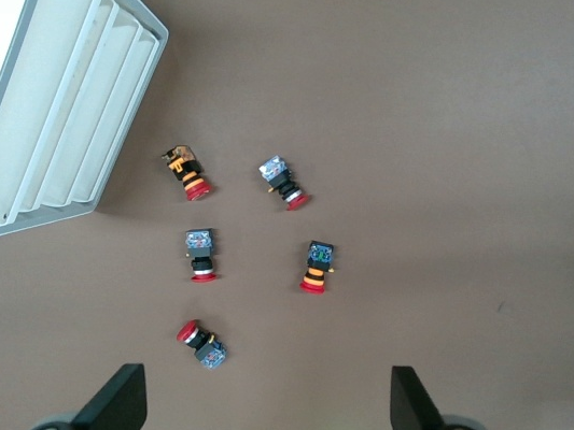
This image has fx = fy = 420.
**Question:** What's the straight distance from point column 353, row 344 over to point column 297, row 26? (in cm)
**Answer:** Roughly 48.8 centimetres

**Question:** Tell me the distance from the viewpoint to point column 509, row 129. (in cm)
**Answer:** Roughly 61.6 centimetres

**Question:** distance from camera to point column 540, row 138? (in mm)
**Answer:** Roughly 617 millimetres

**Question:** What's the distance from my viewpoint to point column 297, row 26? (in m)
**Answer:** Roughly 0.600 metres

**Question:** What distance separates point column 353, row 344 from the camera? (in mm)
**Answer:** Roughly 660 millimetres

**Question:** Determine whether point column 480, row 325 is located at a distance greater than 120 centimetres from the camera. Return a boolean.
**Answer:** False

